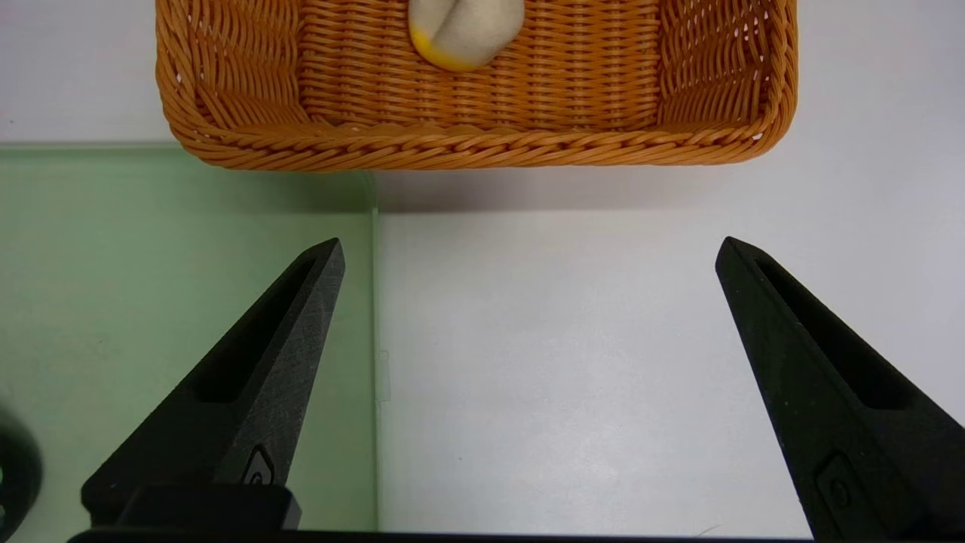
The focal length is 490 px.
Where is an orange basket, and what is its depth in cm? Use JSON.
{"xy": [631, 81], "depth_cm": 30.1}
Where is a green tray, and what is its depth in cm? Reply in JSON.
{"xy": [152, 238], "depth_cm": 29.8}
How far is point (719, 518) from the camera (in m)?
0.306
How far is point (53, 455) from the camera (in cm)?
28.9
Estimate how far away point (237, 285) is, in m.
0.300
